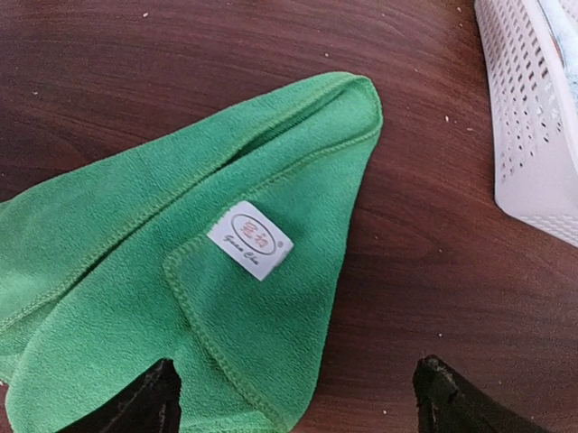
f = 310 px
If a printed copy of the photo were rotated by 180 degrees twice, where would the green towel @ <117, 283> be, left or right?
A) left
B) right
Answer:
A)
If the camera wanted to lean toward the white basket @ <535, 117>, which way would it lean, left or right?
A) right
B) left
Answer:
A)
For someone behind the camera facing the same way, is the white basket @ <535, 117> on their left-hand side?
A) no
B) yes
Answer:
A)
